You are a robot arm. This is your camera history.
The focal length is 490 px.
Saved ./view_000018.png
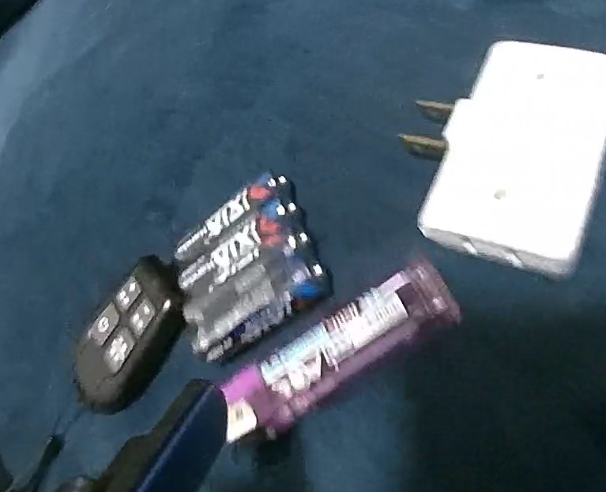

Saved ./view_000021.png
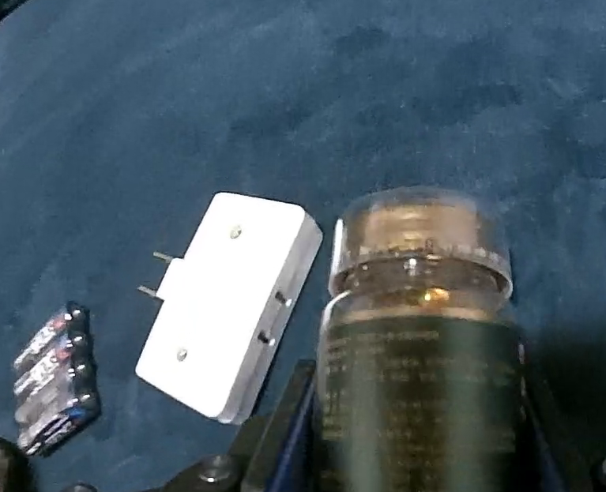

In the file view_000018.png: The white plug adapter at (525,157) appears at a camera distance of 11.2 centimetres.
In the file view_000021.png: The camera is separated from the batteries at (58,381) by 16.8 centimetres.
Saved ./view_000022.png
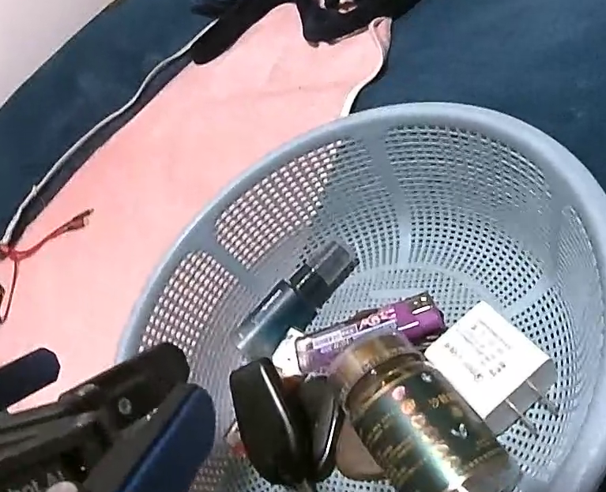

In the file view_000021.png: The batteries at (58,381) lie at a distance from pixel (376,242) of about 14.1 centimetres.
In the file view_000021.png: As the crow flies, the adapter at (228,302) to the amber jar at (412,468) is 7.7 centimetres.
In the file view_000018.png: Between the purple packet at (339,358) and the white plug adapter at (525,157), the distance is 7.2 centimetres.
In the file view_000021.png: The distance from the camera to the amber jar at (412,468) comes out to 7.4 centimetres.
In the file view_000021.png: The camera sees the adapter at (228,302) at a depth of 13.8 centimetres.
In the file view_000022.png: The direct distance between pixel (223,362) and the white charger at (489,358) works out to 16.8 centimetres.
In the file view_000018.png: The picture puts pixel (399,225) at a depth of 13.9 centimetres.
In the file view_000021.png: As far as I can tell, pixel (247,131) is 18.5 centimetres from the camera.
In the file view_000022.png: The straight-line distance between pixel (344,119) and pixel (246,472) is 20.5 centimetres.
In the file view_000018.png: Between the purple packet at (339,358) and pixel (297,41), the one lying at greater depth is pixel (297,41).
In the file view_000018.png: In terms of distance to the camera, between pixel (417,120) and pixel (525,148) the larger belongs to pixel (417,120).
